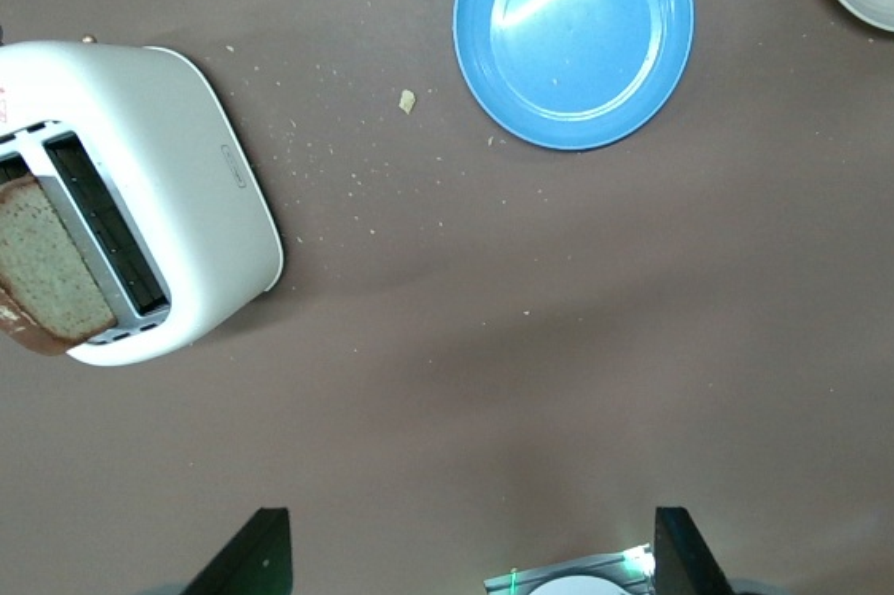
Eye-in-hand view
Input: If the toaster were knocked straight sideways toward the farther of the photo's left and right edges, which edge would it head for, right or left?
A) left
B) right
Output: B) right
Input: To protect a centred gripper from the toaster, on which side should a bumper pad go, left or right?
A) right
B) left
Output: B) left
